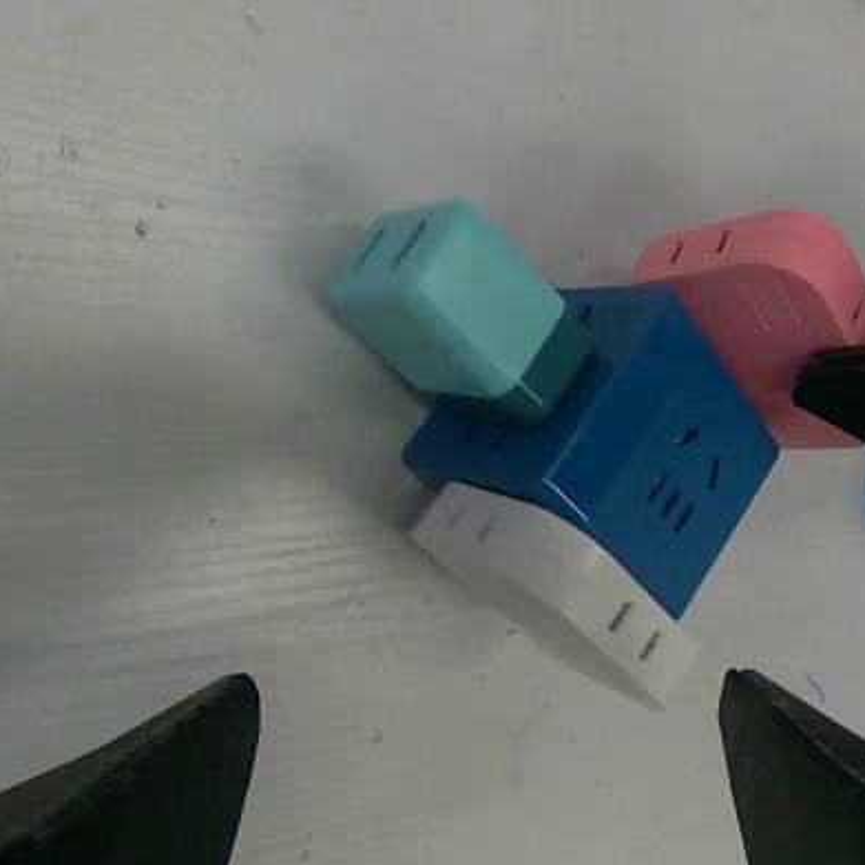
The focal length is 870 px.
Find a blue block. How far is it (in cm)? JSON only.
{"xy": [653, 454], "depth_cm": 19.2}
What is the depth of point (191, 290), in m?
0.18
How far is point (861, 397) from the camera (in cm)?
18.8
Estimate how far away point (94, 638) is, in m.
0.18
